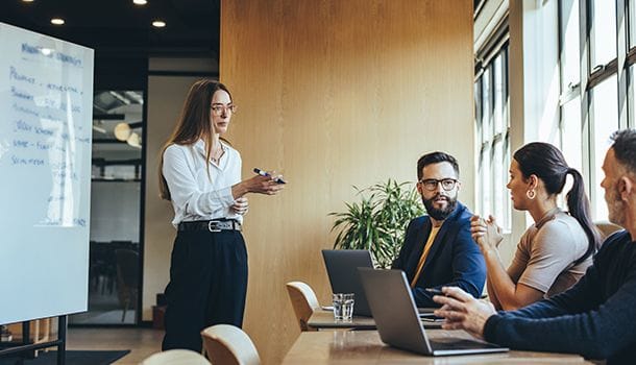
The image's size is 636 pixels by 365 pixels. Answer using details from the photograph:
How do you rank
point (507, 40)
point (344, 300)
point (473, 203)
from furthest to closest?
point (507, 40)
point (473, 203)
point (344, 300)

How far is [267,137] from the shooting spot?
22.6 feet

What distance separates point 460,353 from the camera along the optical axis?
207 centimetres

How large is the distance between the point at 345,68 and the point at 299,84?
15.7 inches

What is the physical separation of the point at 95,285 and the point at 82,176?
637 cm

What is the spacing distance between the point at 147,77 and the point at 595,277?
30.3 ft

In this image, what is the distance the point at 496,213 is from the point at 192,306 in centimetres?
681

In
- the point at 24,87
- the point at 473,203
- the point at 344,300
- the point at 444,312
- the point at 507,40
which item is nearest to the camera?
the point at 444,312

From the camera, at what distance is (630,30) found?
5.00 meters

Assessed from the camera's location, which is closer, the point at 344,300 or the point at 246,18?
the point at 344,300

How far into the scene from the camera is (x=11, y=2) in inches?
345

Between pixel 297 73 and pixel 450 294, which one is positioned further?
pixel 297 73

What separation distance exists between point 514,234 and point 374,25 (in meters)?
2.09

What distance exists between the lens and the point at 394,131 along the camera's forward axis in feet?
22.6

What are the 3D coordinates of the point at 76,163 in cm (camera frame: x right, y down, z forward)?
(-142, -11, 501)

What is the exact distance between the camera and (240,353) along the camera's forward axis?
2.09m

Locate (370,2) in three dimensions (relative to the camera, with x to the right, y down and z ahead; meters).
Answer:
(0.43, -1.47, 6.98)

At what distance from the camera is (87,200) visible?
201 inches

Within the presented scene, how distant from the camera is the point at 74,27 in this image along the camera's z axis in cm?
1004

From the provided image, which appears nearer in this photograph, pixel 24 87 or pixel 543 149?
pixel 543 149

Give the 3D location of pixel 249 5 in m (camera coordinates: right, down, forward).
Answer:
(-0.56, -1.44, 6.96)

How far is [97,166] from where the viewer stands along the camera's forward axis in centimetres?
1120

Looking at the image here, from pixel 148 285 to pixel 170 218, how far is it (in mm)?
894
